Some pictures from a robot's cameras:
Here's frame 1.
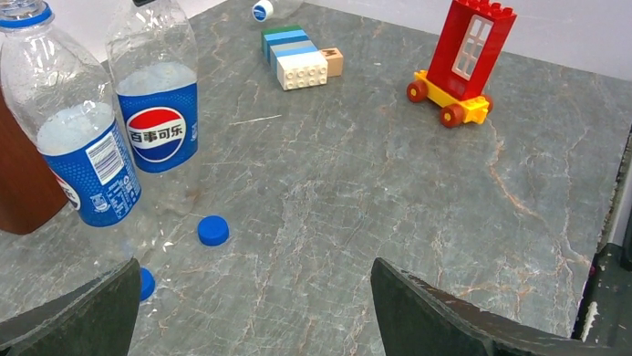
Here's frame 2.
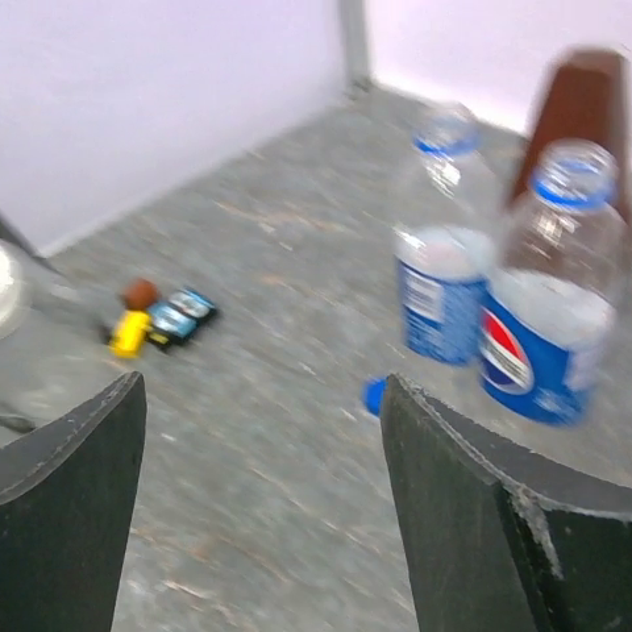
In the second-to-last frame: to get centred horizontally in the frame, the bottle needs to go right.
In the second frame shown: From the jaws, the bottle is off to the right as seen in the photo.
